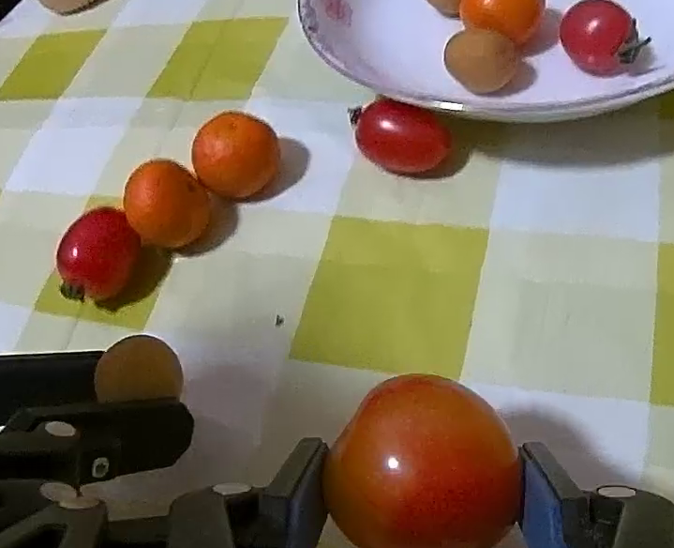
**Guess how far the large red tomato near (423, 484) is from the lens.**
That's 118 millimeters.

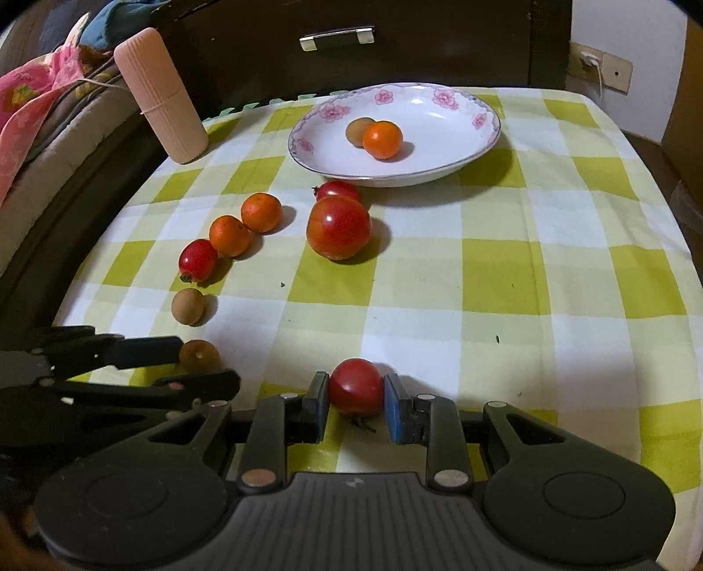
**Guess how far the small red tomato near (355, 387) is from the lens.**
That's 136 millimeters.

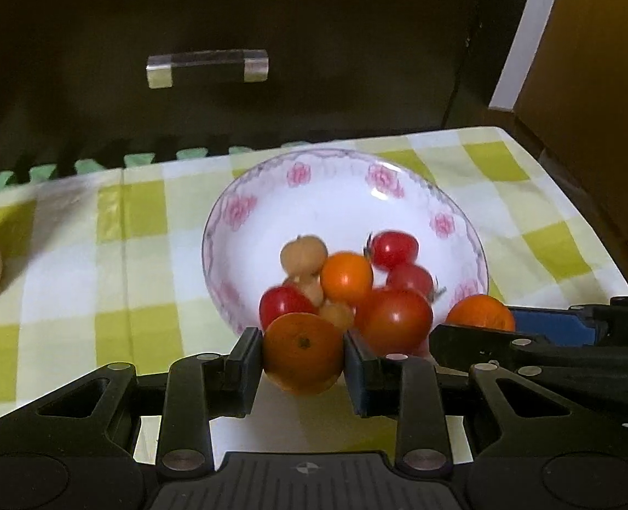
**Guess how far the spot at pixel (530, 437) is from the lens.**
That's 63 millimeters.

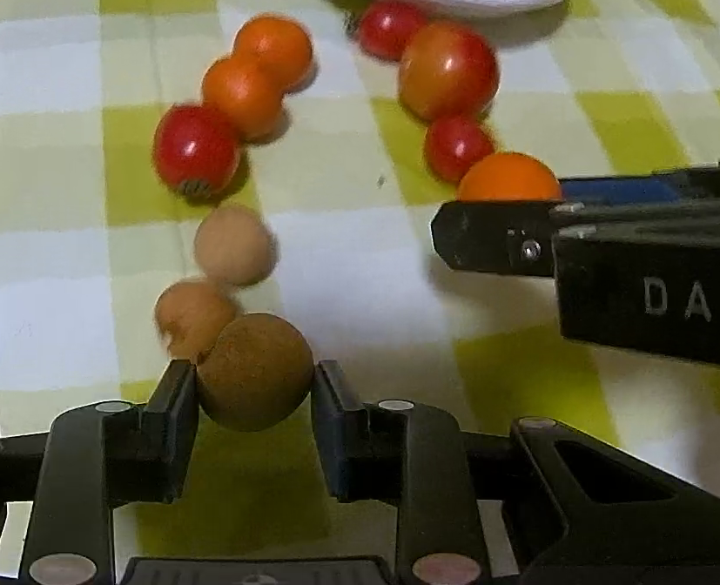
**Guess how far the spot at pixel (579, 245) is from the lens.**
That's 108 millimeters.

